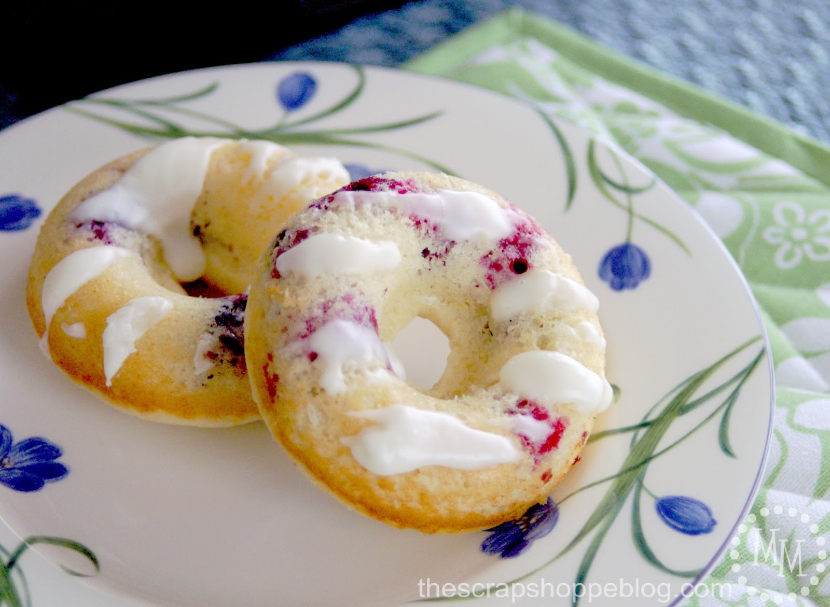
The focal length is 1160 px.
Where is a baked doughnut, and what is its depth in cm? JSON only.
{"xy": [486, 371], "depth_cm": 25.5}
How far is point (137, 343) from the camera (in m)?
0.257
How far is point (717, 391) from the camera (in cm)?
26.6
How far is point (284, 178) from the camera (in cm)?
27.8
